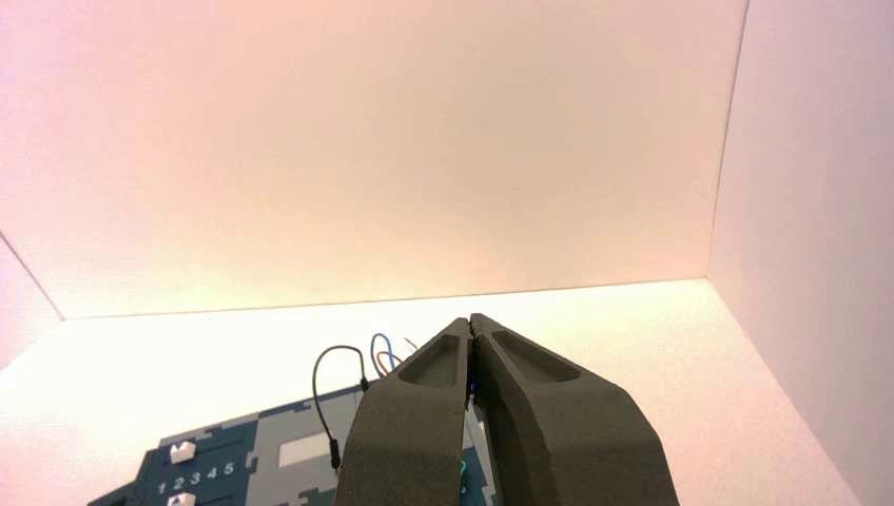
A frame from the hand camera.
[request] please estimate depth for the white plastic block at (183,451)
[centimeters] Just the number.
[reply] 41.2
